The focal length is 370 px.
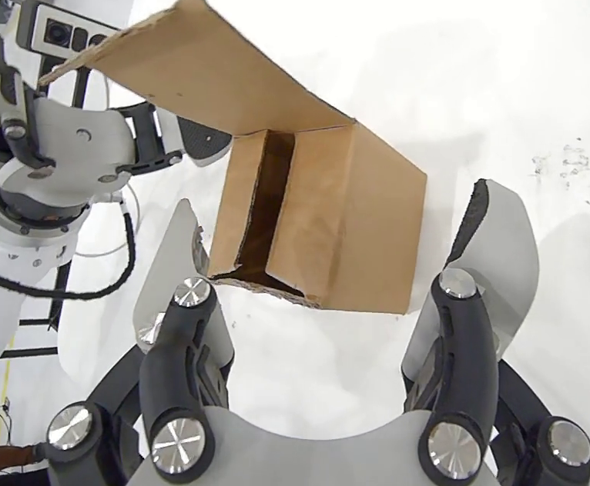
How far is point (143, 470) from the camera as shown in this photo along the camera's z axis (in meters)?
0.06

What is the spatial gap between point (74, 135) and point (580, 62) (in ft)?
0.90

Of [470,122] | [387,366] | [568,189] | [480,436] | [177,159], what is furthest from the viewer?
[177,159]

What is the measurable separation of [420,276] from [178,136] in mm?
169

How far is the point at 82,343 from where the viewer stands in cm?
48.9

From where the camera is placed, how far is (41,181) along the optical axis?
0.22 metres

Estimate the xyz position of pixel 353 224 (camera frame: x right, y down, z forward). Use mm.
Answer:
(22, -7, 158)

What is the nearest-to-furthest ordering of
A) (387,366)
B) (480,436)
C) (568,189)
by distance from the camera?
(480,436), (568,189), (387,366)

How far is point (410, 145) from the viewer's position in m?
0.21

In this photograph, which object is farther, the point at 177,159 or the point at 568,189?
the point at 177,159

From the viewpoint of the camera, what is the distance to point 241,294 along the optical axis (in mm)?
303

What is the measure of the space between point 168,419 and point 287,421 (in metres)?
0.21

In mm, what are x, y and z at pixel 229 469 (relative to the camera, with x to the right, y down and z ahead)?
(-10, 34, 60)

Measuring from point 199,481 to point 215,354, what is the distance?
0.117 ft

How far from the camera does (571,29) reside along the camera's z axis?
0.15m

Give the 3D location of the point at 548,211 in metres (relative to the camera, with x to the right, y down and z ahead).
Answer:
(0.116, -0.013, 0.160)

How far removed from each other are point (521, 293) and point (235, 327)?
0.25 meters

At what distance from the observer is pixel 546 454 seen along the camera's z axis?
0.216 ft

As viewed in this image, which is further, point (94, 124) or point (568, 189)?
point (94, 124)

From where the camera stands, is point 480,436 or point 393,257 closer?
point 480,436

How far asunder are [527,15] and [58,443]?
24.7 centimetres

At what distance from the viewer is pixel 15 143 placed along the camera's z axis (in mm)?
182

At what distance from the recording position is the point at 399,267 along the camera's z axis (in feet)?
0.62
